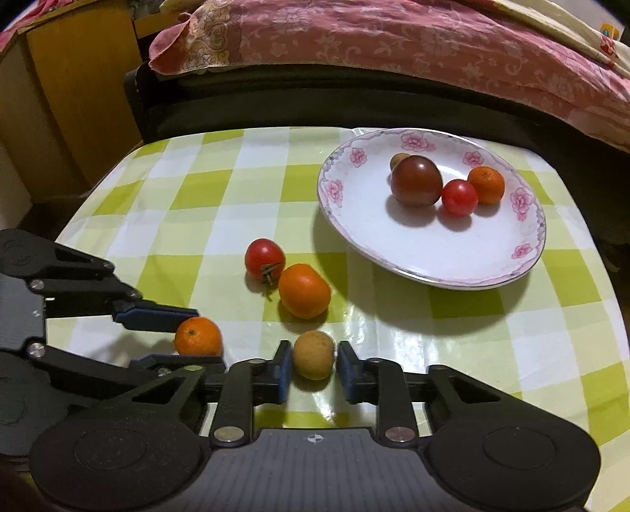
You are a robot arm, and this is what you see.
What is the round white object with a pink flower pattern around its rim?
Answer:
A plate
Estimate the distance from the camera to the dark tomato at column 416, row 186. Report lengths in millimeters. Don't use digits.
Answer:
one hundred ninety-seven millimetres
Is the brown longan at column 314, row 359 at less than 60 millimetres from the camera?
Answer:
no
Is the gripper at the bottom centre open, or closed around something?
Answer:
Closed around something
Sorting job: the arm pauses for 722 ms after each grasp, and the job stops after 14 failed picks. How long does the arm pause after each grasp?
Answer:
722 ms
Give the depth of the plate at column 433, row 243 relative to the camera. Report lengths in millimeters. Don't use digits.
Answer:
two hundred two millimetres
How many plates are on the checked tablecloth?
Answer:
One
